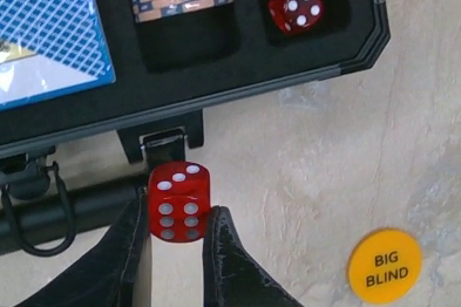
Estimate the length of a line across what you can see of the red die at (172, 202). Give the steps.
Actual size ≈ 1.7 cm
Edges: (147, 202), (210, 202)
Size in pixels = 210 - 147 = 63 px
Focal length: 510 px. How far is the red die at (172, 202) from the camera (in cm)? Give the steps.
Distance from the camera = focal length × actual size / size in pixels = 510 × 1.7 / 63 = 13.8 cm
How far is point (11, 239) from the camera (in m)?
0.236
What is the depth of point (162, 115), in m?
0.208
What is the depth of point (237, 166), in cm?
27.7
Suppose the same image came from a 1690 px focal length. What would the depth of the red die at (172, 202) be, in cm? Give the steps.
Distance from the camera = focal length × actual size / size in pixels = 1690 × 1.7 / 63 = 45.6 cm
